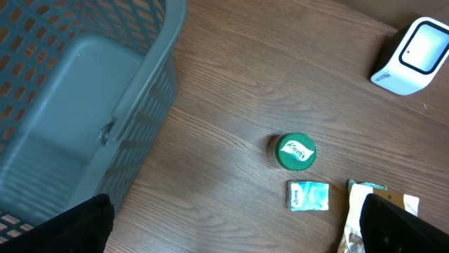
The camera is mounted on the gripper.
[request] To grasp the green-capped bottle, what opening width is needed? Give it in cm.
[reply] About 6.2 cm
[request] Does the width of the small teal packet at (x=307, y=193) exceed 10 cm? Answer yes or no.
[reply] No
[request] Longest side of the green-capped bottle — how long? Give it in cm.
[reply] About 9.0 cm
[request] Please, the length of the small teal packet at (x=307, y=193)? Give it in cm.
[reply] About 7.7 cm
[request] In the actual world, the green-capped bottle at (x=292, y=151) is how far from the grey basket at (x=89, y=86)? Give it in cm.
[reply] About 40.2 cm
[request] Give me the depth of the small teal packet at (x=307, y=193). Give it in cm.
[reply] About 43.5 cm
